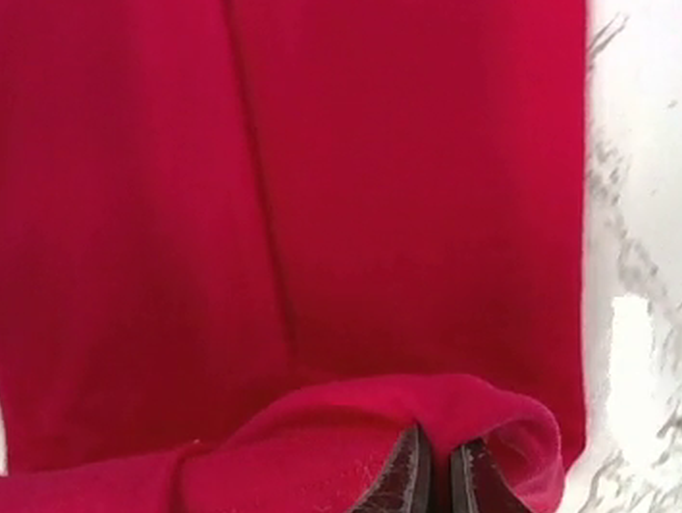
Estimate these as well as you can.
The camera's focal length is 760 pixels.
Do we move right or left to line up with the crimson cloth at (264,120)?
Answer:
Left, that's it.
